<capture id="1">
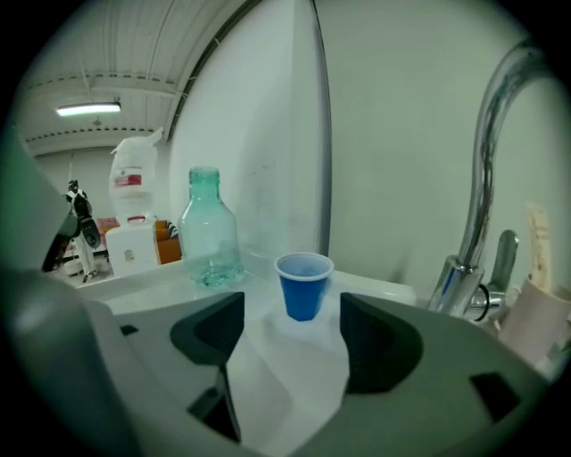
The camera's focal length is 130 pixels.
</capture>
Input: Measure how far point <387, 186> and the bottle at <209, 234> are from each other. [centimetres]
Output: 38.5 cm
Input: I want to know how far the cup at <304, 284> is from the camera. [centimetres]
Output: 14.2 cm
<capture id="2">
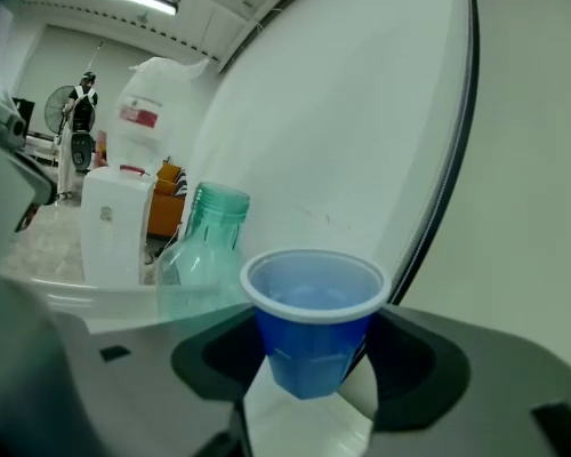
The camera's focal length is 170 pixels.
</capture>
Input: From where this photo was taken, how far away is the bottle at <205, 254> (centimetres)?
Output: 18.8 cm
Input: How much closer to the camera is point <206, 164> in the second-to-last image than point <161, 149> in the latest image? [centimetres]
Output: 231.9 cm
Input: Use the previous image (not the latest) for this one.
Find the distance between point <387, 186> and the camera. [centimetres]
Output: 25.6 cm
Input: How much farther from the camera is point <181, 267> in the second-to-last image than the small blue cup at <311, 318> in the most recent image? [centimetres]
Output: 22.7 cm
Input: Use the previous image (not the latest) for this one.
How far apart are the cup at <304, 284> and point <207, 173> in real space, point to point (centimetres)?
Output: 25.9 cm
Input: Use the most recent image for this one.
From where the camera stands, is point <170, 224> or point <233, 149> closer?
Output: point <233, 149>
